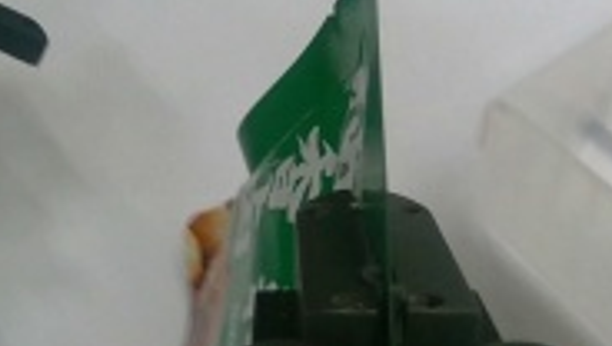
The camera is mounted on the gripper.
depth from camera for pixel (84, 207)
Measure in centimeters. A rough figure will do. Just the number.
34
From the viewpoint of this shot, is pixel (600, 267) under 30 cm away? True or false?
True.
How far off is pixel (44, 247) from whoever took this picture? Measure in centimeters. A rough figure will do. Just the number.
33
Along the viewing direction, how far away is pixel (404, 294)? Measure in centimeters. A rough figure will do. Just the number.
8
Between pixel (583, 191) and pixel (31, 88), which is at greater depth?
pixel (31, 88)
